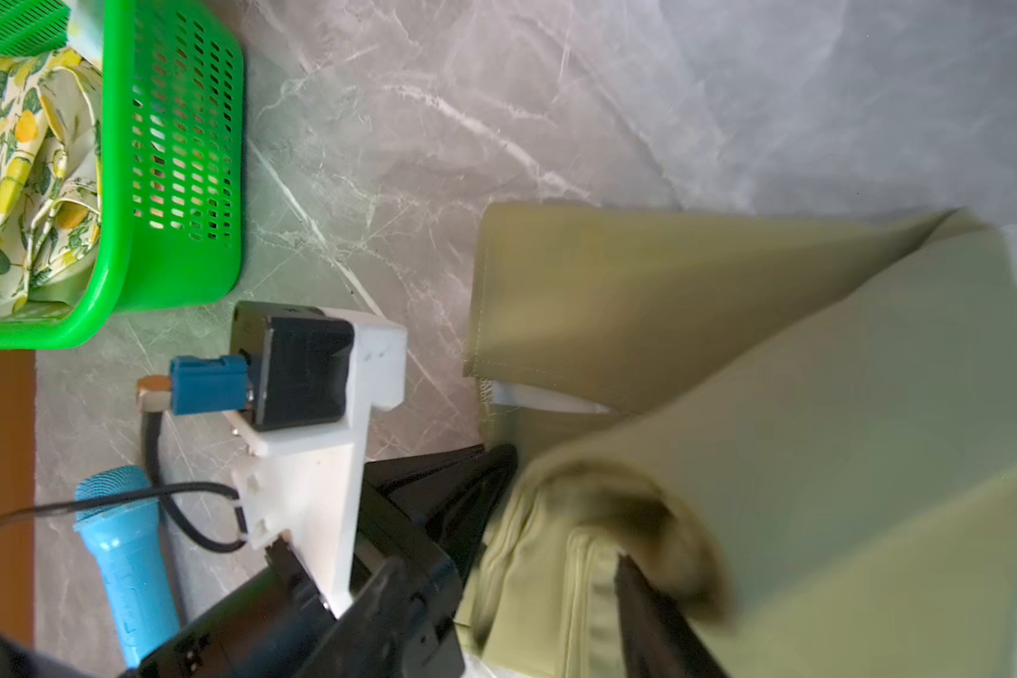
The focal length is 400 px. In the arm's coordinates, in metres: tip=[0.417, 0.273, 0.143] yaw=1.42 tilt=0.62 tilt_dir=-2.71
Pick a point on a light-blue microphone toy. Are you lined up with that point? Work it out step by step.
Light-blue microphone toy: pixel (123, 560)
Going straight down, the gripper lands at: (602, 463)
Offset right in the picture: about -0.352 m
Offset up in the picture: about -0.093 m
Picture right, in the arm's axes = (cos(yaw), sin(yaw)) = (cos(1.42), sin(1.42)) = (0.150, 0.989)
Picture up, in the arm's axes = (-sin(yaw), cos(yaw)) = (-0.989, 0.150)
Move = offset right * picture right + offset up * picture up = -0.352 * (0.150, 0.989) + (-0.093) * (-0.989, 0.150) = (0.039, -0.362) m
Target = tip + move = (0.417, 0.273) + (0.039, -0.362) = (0.456, -0.089) m
Length of the move = sqrt(0.039^2 + (-0.362)^2) = 0.364 m
Lined up (within 0.02 m)? 0.364 >= 0.02, so no
